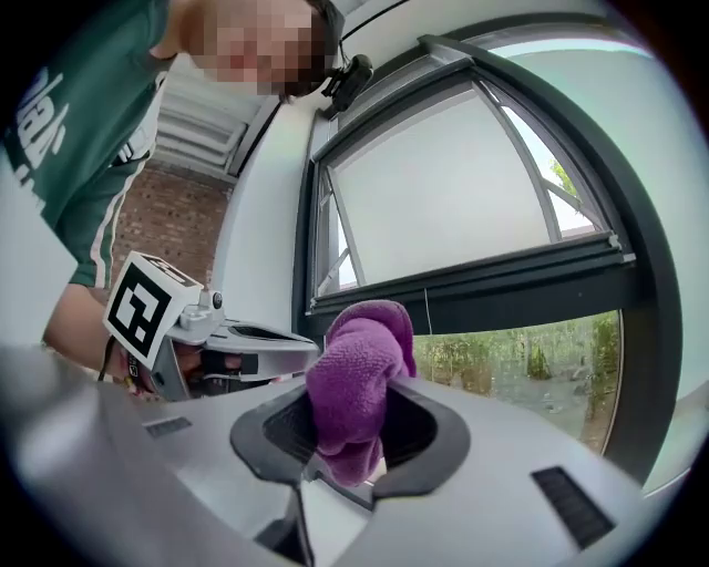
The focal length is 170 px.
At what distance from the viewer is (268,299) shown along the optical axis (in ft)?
1.749

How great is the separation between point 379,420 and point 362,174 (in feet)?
2.748

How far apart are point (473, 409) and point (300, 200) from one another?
32.44 inches

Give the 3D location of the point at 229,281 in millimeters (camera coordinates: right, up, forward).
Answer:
(-387, 13, 443)

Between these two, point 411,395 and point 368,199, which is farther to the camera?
point 368,199

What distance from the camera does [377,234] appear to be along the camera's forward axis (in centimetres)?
63.2

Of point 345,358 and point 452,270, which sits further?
point 452,270

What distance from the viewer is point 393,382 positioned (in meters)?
0.080

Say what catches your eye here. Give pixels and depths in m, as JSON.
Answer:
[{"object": "cloth", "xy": [355, 372], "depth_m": 0.072}]

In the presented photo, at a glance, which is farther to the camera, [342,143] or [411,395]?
[342,143]

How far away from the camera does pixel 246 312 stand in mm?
470

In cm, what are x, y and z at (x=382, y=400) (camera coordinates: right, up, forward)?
(1.3, -5.8, 7.6)

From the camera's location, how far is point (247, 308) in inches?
18.66

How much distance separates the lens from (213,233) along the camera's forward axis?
123.9cm

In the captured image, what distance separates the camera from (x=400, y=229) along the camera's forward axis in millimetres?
570

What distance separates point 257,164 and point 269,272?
468 millimetres

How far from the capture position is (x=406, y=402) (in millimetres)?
66

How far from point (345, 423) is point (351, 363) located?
3.3 centimetres
